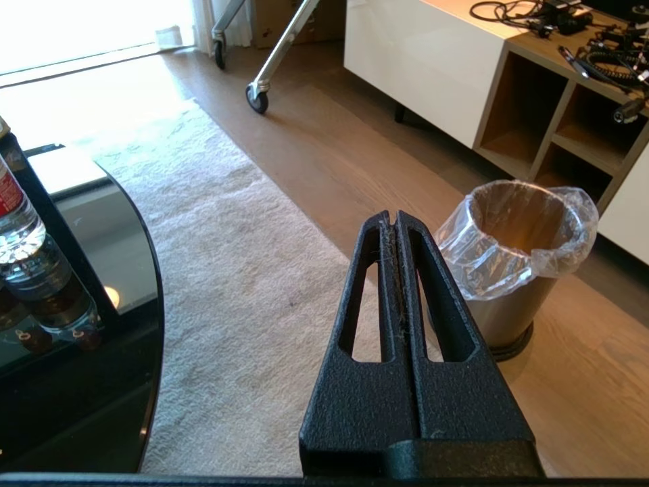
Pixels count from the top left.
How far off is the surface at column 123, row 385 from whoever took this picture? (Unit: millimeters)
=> Estimated at 387 millimeters.
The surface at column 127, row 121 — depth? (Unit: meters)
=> Roughly 1.474 meters from the viewpoint.
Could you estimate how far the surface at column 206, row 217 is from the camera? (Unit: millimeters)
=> 1169 millimeters, roughly.
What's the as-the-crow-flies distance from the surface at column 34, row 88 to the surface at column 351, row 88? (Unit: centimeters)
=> Around 112.0 centimeters.
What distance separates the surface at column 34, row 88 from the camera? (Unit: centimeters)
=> Approximately 161.3 centimeters.
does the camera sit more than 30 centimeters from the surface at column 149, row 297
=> Yep
